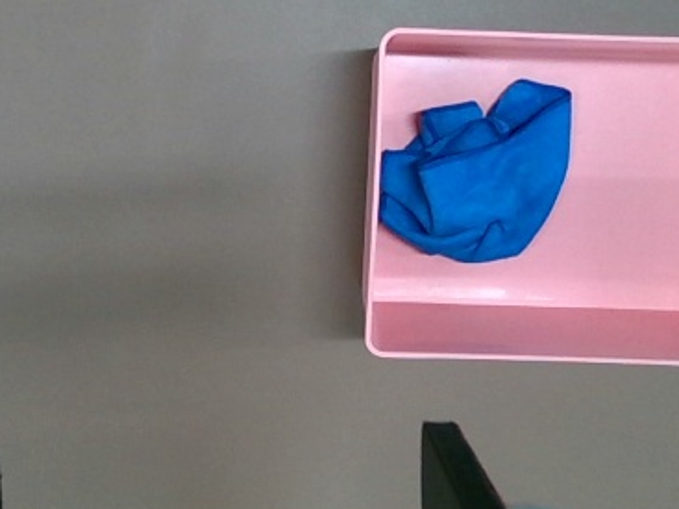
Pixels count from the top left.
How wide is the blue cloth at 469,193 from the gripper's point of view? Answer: 0.149 meters
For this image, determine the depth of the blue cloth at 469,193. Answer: 0.571 meters
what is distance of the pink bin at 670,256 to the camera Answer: 0.616 meters
